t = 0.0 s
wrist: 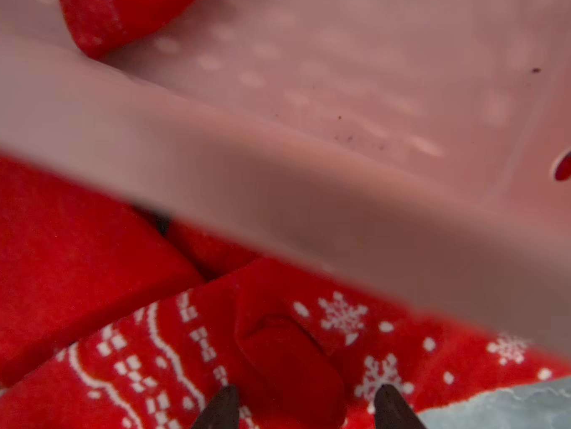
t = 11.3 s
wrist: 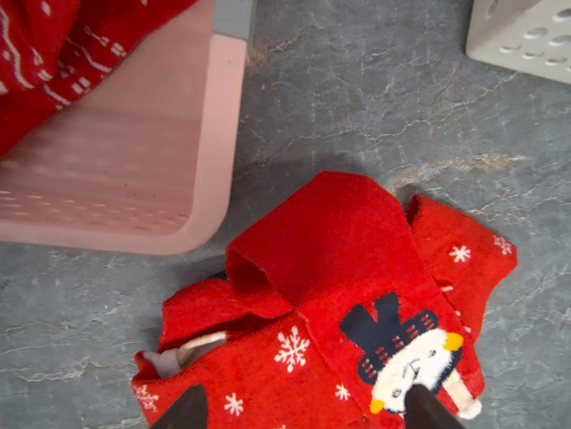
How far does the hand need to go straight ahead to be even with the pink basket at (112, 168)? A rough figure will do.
approx. 10cm
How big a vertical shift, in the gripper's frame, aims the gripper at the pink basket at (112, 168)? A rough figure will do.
up 5cm
